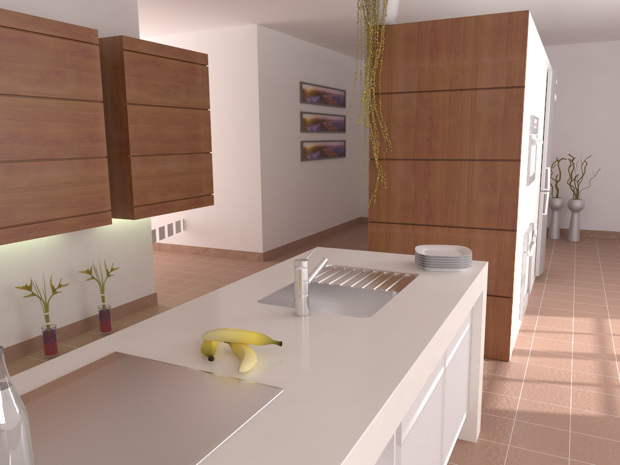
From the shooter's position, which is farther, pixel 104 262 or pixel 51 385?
pixel 104 262

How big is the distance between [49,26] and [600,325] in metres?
4.04

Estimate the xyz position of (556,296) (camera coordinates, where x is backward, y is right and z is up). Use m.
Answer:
(-4.51, 2.07, -0.54)

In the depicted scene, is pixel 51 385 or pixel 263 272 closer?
pixel 51 385

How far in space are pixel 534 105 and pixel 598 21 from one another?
2751 millimetres

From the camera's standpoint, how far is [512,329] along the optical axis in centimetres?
327

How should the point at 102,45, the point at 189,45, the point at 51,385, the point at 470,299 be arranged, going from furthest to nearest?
the point at 189,45 → the point at 102,45 → the point at 470,299 → the point at 51,385

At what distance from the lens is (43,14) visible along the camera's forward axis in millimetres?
3343

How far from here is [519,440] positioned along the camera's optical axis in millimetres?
2388

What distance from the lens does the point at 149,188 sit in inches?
148

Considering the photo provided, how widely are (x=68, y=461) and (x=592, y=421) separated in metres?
2.45

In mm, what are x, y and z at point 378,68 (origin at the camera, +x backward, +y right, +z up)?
(-3285, 420, 1006)

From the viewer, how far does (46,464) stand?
2.92 feet

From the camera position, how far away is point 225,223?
6080 mm

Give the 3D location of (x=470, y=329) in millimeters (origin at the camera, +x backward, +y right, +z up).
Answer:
(-2261, 677, -407)

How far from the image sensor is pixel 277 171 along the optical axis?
6082 millimetres

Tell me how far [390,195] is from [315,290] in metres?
1.49

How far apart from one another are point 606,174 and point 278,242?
4.35 m

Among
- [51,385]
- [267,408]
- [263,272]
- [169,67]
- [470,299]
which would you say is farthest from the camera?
[169,67]

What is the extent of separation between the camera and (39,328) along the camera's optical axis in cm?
346

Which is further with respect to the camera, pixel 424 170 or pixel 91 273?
pixel 91 273

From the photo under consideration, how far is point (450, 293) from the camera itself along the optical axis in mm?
1861

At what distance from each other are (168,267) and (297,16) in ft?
9.42
